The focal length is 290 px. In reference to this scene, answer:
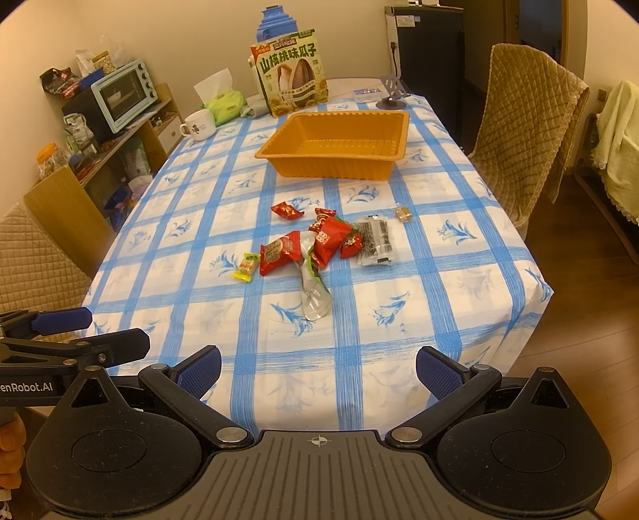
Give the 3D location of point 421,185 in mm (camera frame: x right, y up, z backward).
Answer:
(181, 160, -488)

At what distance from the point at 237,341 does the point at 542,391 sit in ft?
1.139

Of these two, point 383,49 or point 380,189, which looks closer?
point 380,189

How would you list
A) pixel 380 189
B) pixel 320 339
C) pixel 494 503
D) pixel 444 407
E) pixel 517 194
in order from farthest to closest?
pixel 517 194 > pixel 380 189 > pixel 320 339 > pixel 444 407 > pixel 494 503

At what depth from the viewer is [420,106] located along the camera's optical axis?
2.355 feet

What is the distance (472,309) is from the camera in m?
0.332

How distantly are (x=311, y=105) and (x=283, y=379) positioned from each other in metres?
0.815

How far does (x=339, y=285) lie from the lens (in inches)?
15.40

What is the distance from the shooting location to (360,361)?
32.2 cm

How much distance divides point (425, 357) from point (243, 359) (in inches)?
10.65

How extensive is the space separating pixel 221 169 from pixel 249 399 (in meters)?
0.549

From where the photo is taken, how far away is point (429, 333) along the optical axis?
0.326 metres

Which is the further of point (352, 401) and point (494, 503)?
point (352, 401)

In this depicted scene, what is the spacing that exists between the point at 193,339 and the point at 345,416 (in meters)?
0.225

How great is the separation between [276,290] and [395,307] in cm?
15.9

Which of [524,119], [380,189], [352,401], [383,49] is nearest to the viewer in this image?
[352,401]

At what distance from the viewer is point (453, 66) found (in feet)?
3.061

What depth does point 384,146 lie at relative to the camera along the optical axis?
0.591m

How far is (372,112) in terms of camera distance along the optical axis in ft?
1.886

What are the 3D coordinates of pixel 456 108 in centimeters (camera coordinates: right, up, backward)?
(61.6, 75.1, -108.0)

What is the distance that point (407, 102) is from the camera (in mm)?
744

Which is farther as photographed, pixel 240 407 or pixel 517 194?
pixel 517 194

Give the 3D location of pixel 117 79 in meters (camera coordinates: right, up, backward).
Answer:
(-0.995, 0.970, -0.979)
